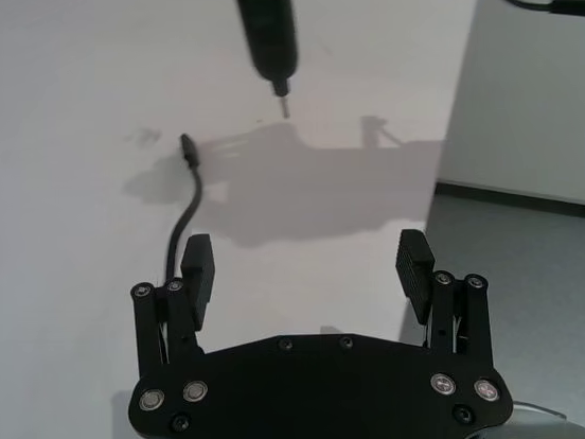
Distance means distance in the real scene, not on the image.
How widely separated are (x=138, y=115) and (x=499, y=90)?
860 millimetres

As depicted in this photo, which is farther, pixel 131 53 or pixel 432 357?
pixel 131 53

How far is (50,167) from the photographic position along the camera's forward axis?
316mm

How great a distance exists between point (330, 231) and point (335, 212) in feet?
0.05

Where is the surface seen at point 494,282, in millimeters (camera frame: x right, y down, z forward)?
(533, 167, 1095)

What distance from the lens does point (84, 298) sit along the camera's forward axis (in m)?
0.25

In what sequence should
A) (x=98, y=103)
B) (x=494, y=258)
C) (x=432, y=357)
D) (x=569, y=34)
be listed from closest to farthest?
(x=432, y=357)
(x=98, y=103)
(x=569, y=34)
(x=494, y=258)

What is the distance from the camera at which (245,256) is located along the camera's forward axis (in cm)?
26.5

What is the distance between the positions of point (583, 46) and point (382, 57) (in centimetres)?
68.8

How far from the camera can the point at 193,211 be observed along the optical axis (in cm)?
28.7

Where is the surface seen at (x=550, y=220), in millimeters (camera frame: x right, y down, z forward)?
(756, 2, 1213)

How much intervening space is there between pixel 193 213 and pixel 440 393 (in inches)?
8.65

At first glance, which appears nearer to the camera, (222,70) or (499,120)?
(222,70)

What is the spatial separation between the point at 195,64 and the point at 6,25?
0.23 meters

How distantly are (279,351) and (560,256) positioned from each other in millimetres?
1273

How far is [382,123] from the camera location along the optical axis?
0.33 meters

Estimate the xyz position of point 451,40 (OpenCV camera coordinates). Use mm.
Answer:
(153, -172, 399)

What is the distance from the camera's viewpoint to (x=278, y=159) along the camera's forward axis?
1.028 ft

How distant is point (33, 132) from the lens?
0.34 meters

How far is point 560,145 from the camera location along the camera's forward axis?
101.0 centimetres

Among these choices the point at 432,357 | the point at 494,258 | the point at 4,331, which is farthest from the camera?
the point at 494,258

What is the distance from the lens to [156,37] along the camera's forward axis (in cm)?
41.4

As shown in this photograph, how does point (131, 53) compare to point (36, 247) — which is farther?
point (131, 53)
